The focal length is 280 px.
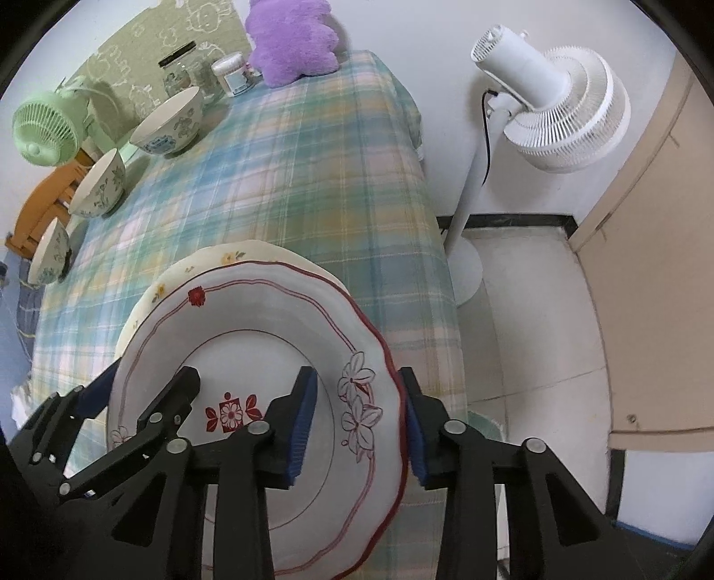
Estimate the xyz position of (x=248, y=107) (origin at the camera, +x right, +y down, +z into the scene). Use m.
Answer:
(-0.159, -0.296, 0.309)

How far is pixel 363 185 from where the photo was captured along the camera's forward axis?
0.216 meters

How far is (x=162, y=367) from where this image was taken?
0.467 ft

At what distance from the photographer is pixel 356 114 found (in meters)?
0.257

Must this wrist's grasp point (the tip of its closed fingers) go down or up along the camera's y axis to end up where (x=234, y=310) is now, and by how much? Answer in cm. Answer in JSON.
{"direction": "up", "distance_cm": 3.4}

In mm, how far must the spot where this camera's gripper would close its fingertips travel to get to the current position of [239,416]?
72

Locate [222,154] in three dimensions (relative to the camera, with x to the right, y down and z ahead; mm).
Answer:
(-163, -186, 272)

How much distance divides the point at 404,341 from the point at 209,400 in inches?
4.96

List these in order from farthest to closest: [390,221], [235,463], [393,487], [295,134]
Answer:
[295,134]
[390,221]
[393,487]
[235,463]

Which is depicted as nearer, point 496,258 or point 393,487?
point 393,487

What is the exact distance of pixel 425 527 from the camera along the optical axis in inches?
4.97

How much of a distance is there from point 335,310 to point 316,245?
94 mm

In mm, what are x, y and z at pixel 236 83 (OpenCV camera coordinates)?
(-199, -374, 317)

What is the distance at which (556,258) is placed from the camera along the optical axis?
35.64 inches

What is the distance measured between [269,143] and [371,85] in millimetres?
163

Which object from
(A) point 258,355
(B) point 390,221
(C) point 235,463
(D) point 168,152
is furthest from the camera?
(D) point 168,152

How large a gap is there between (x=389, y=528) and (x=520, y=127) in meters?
0.573

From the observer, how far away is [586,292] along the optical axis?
838 millimetres

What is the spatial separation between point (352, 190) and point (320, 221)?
0.040 metres

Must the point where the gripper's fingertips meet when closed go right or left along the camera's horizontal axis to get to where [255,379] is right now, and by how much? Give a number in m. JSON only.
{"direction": "left", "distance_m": 0.057}

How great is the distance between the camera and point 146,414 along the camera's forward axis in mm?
93

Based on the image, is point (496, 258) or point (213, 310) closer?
point (213, 310)

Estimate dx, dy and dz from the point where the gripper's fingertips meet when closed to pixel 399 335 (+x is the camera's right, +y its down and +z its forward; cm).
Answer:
(2.6, -1.8, 4.2)

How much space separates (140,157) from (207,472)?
55.9 cm

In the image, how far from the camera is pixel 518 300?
2.892ft

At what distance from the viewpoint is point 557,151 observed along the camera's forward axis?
0.285 m

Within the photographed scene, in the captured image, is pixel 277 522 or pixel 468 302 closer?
pixel 277 522
